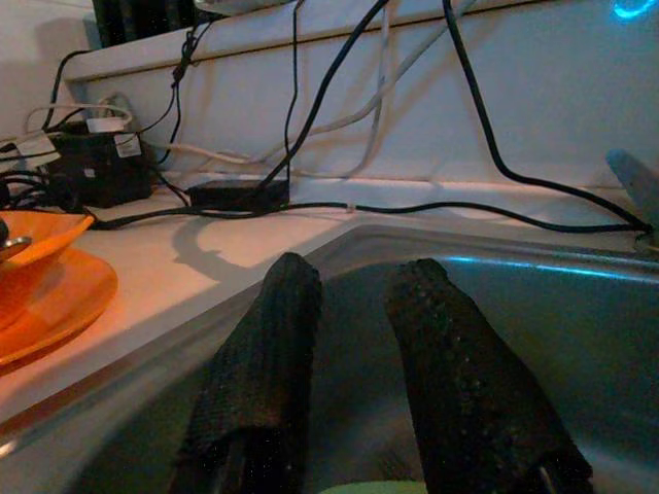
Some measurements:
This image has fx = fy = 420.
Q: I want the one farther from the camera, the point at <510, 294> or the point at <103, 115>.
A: point at <103, 115>
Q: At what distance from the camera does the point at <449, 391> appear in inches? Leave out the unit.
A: 2.6
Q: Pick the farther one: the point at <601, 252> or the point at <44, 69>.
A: point at <44, 69>
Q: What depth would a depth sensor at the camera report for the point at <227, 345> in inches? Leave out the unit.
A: 3.1
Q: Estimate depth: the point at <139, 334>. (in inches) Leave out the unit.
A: 10.1
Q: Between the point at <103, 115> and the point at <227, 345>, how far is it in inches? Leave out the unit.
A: 28.6
